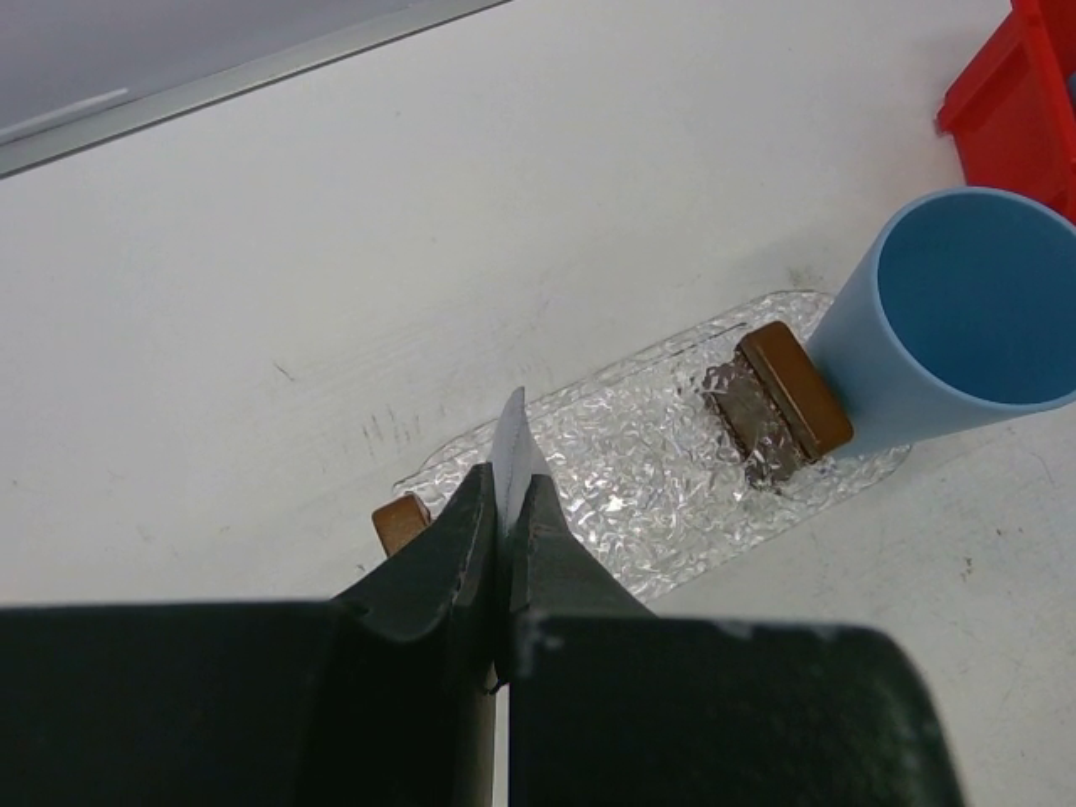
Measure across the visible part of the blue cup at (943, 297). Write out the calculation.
True size ≈ 8.5 cm
Edges: (919, 198), (974, 426)
Size in pixels = √((974 - 919)² + (426 - 198)²) = 235 px
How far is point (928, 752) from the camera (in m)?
0.030
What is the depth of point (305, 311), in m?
0.371
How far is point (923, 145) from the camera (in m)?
0.405
